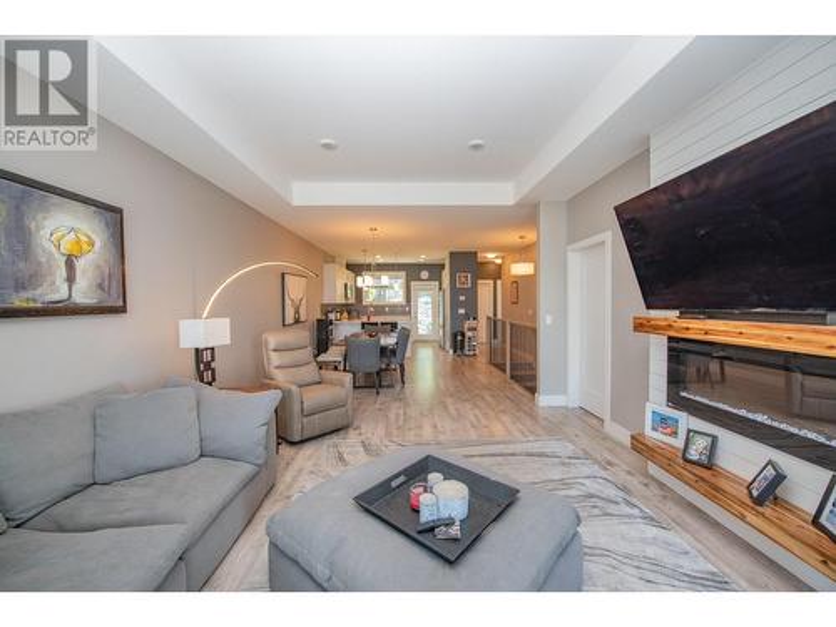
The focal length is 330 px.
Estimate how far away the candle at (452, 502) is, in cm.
132.1
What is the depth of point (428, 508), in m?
1.302
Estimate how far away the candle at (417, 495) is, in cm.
142.3
